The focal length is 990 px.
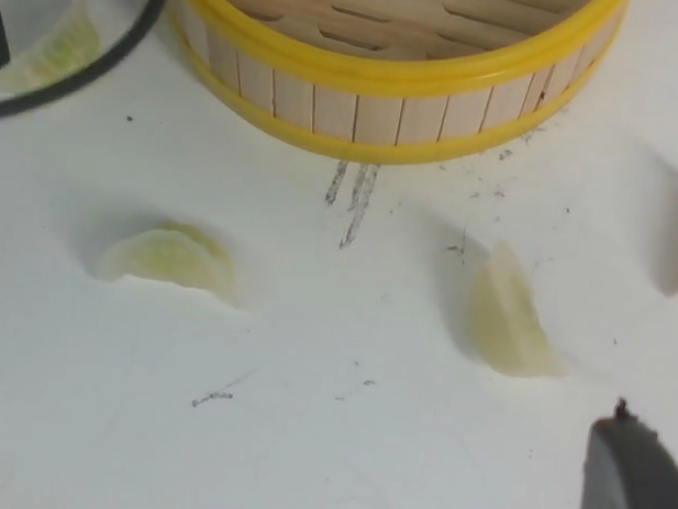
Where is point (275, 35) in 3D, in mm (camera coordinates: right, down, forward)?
(-25, -87, 396)

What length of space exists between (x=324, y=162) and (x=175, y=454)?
0.146 meters

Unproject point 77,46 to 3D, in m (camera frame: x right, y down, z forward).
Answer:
(-0.124, -0.098, 0.466)

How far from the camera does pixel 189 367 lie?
15.91 inches

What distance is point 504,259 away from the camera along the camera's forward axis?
0.410 m

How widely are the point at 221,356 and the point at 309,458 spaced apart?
0.055 m

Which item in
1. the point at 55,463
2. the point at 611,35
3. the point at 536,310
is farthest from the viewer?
the point at 611,35

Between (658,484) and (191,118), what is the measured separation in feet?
1.251

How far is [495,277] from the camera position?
40.2 cm

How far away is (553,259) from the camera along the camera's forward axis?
0.430m

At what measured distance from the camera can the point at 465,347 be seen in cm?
41.1

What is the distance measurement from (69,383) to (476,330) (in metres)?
0.166

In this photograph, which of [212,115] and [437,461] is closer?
[437,461]

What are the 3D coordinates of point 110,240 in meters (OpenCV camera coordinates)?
(-0.099, -0.006, 0.427)

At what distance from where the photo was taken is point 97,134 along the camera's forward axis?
44.9cm

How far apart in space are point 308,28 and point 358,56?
0.027 m

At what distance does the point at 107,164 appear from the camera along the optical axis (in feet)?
1.453

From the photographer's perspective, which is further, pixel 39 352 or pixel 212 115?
pixel 212 115

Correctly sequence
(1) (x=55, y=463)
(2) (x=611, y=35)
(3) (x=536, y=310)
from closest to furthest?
1. (1) (x=55, y=463)
2. (3) (x=536, y=310)
3. (2) (x=611, y=35)

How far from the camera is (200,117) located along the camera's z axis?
0.455 metres

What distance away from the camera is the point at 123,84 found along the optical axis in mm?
461

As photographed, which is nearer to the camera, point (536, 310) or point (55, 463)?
point (55, 463)

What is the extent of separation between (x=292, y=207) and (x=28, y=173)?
0.395 feet
